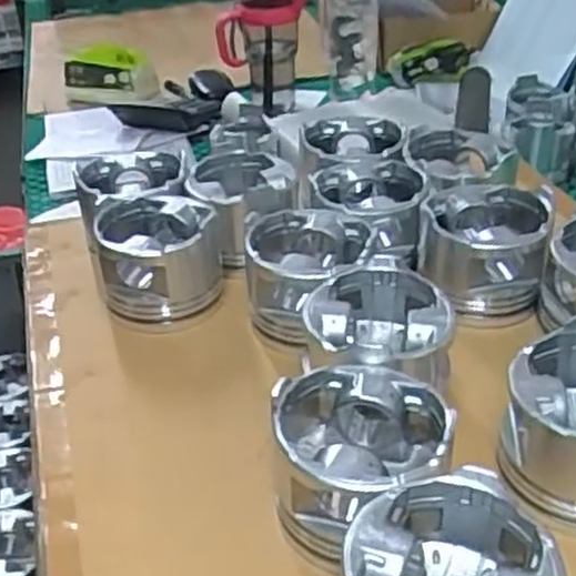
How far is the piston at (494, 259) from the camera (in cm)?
65.7
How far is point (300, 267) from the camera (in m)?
0.61
